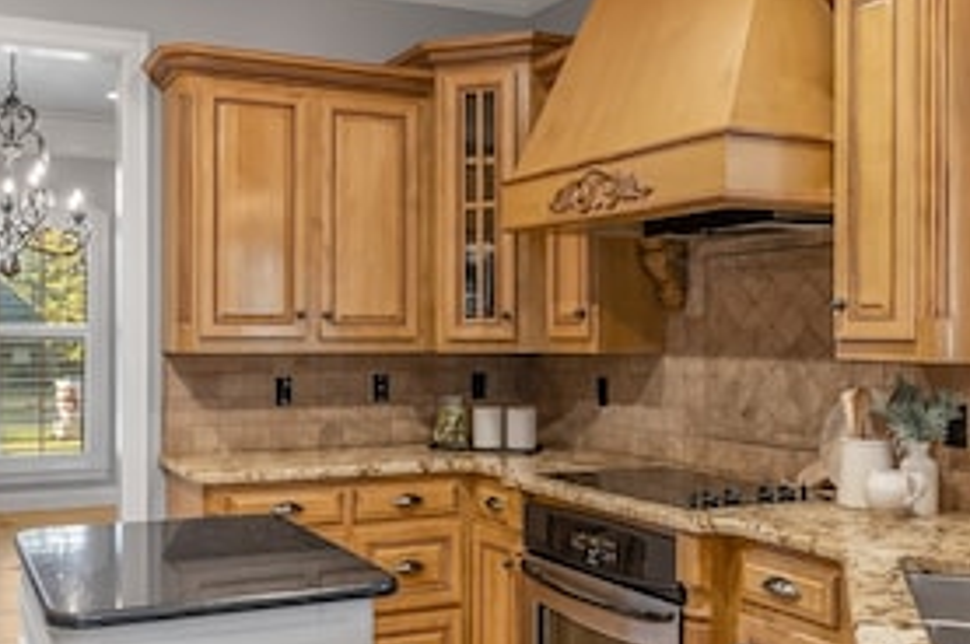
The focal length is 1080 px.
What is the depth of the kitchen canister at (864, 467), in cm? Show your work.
Edges: (862, 437), (862, 508)
Actual size ≈ 18.8 cm
Size in the image = 508 - 437 = 71 px
Depth = focal length * actual size / size in the image = 1080 * 18.8 / 71 = 286.0 cm
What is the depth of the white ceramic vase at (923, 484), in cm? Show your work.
Edges: (912, 441), (931, 516)
Actual size ≈ 19.9 cm
Size in the image = sqrt((931 - 912)^2 + (516 - 441)^2) = 77 px
Depth = focal length * actual size / size in the image = 1080 * 19.9 / 77 = 279.1 cm
